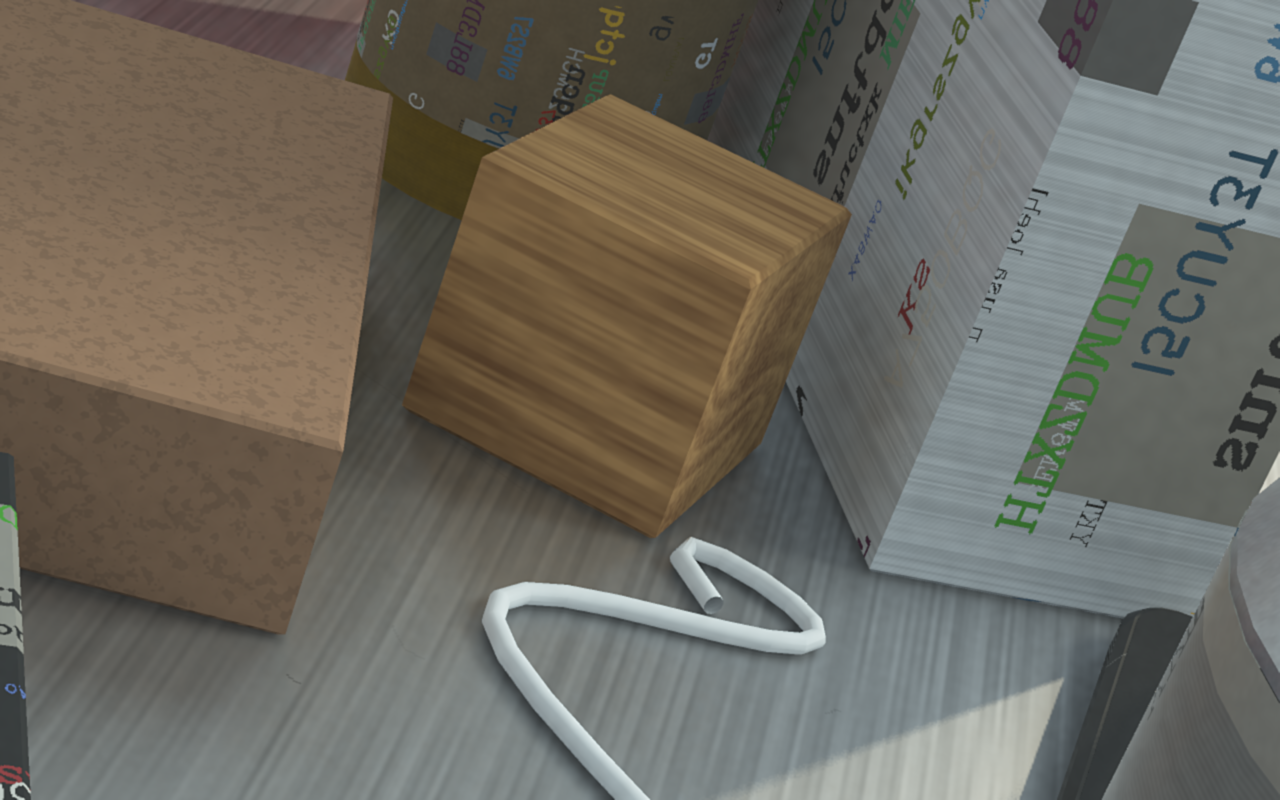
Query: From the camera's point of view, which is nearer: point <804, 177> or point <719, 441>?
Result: point <719, 441>
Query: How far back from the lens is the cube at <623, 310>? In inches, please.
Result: 14.6
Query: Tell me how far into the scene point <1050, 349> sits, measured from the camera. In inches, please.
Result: 14.9
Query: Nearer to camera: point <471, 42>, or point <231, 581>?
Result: point <231, 581>
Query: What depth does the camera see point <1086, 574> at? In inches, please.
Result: 15.7
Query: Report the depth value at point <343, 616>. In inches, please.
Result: 13.3
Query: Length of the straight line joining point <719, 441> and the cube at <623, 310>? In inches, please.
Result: 1.2
